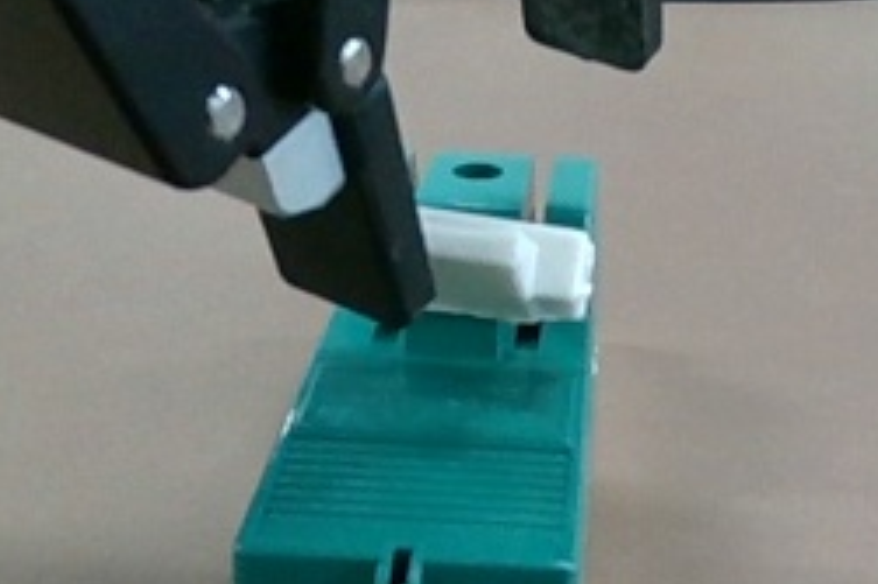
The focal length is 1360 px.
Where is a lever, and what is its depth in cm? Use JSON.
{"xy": [505, 267], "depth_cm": 19.4}
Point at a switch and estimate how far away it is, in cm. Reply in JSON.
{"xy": [418, 533], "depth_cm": 17.0}
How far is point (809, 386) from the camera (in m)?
0.268
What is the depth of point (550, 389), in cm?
20.0
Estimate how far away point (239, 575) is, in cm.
16.7
